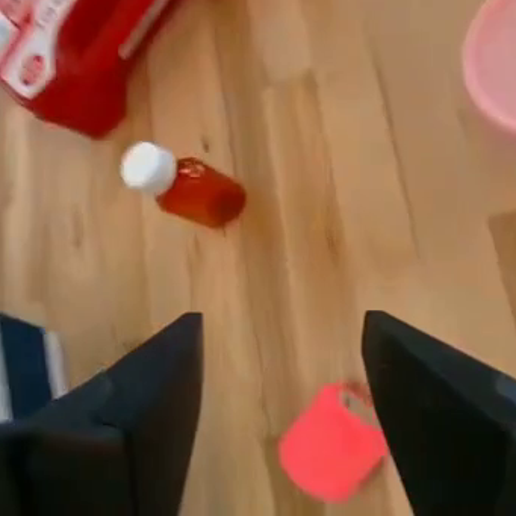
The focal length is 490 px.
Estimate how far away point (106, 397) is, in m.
0.07
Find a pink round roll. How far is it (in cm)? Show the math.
Location: (333, 444)
Endpoints: (303, 411), (375, 471)
Size in pixels = √((375 - 303)² + (471 - 411)²) = 94 px
Actual size ≈ 5.3 cm
Distance from the camera = focal length · actual size / size in pixels = 490 · 5.3 / 94 = 27.6 cm
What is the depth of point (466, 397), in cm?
6.7
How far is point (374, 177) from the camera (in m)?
0.34
